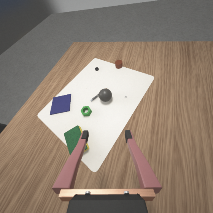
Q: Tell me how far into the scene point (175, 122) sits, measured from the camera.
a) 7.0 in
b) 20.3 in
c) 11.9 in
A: c) 11.9 in
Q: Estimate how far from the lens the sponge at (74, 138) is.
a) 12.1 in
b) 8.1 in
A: a) 12.1 in
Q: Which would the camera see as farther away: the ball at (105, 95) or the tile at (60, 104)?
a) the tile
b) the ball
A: a) the tile
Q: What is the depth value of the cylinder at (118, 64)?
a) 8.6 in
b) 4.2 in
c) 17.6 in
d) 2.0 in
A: c) 17.6 in
